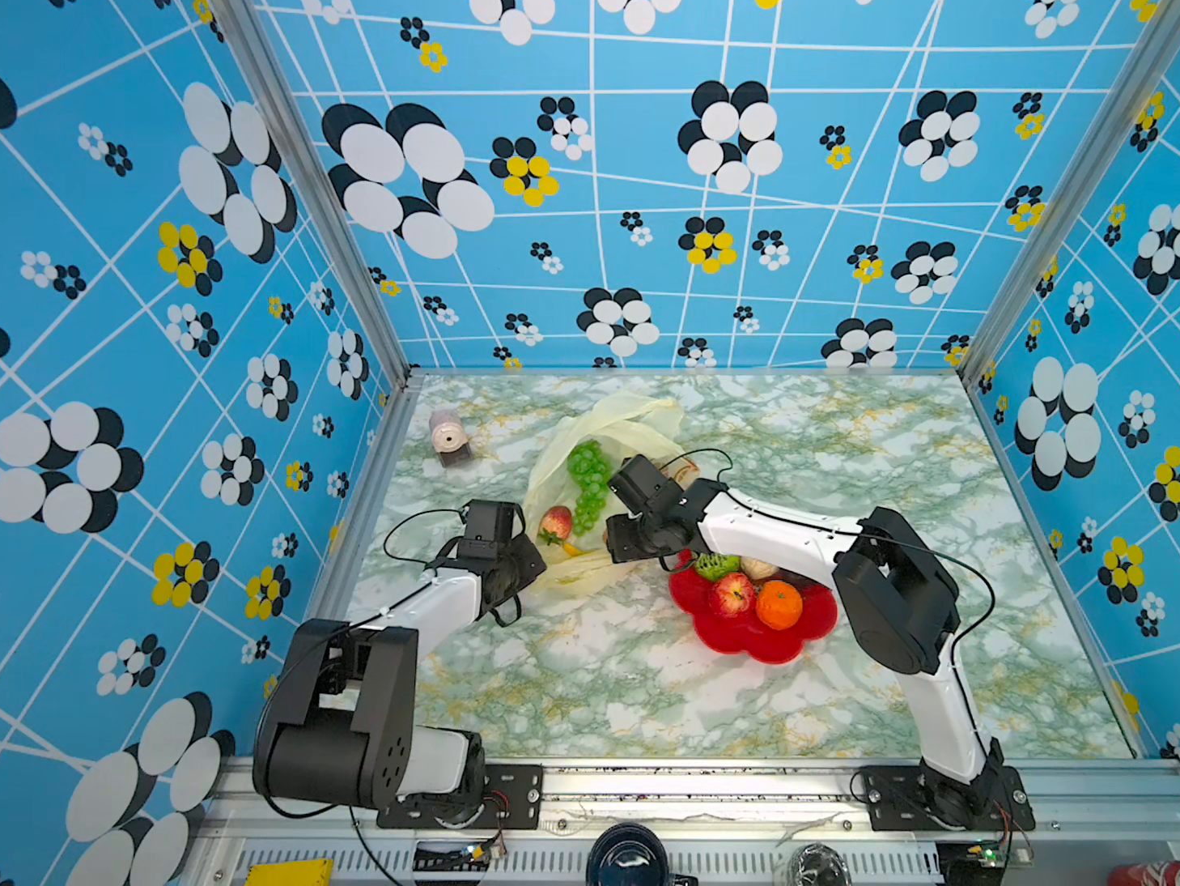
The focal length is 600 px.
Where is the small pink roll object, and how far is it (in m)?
(447, 431), 1.022 m
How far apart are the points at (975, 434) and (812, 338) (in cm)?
35.7
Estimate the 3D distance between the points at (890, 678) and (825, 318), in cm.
66.0
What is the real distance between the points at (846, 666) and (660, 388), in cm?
60.6
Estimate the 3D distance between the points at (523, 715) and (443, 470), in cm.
44.8
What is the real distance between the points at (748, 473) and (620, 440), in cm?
26.4
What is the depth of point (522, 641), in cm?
88.1
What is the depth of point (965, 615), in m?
0.906
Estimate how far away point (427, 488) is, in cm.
105.3
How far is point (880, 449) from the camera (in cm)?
110.4
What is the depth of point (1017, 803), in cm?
74.2
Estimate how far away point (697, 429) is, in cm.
113.8
